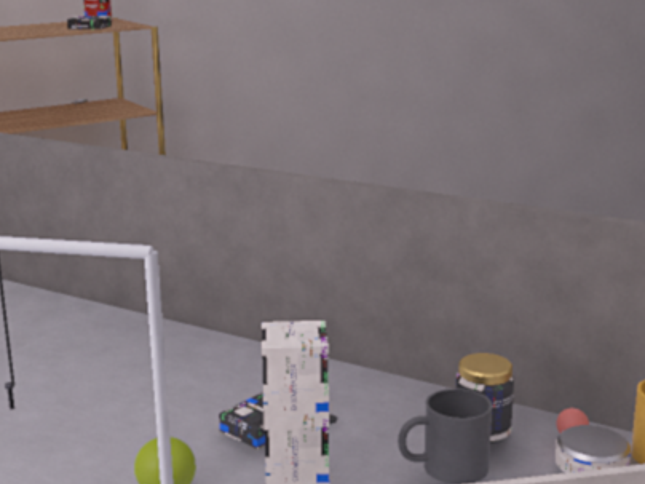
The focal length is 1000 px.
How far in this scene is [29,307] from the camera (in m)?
1.712

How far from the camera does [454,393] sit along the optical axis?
1.225 metres

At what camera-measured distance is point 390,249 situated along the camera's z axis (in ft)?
5.110

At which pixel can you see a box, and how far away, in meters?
(296, 412), 1.088 meters

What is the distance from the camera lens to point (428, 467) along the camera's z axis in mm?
1198

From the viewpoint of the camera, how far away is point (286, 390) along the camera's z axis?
107.8cm

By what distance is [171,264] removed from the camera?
1.798m

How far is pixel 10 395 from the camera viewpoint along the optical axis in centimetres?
69.5

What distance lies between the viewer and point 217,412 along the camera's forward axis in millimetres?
1350
